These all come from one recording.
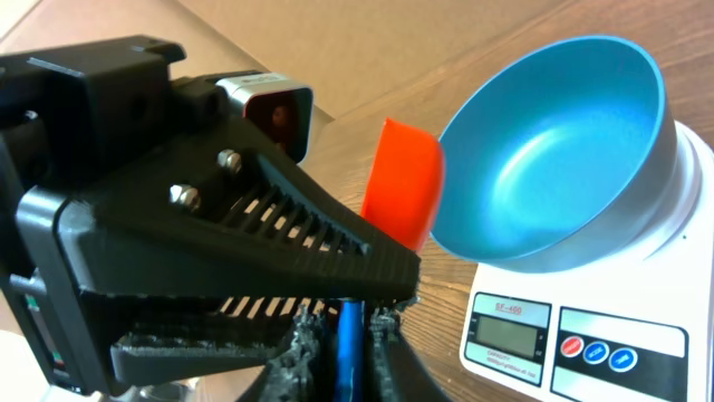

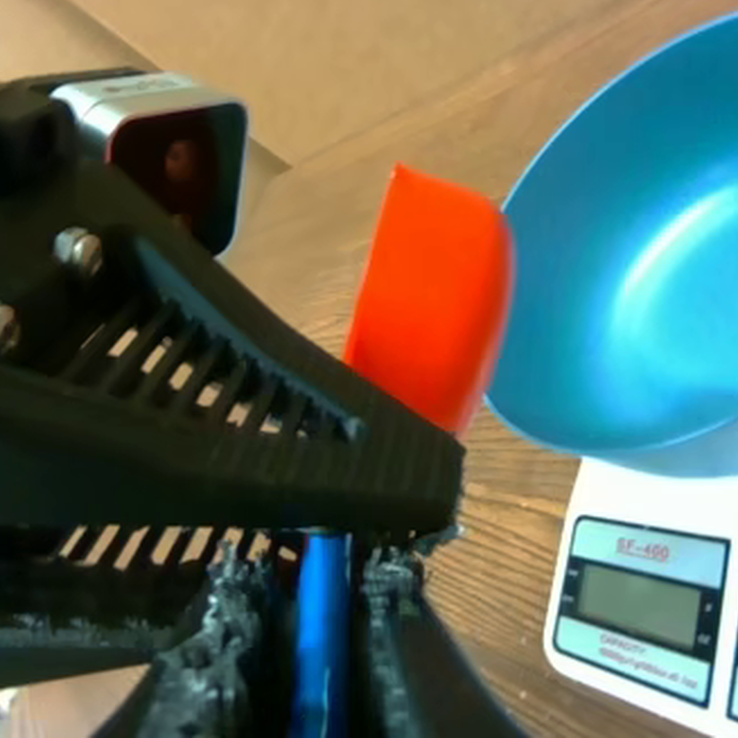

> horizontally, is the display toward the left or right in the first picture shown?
right
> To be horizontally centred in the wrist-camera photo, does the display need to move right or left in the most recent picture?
left
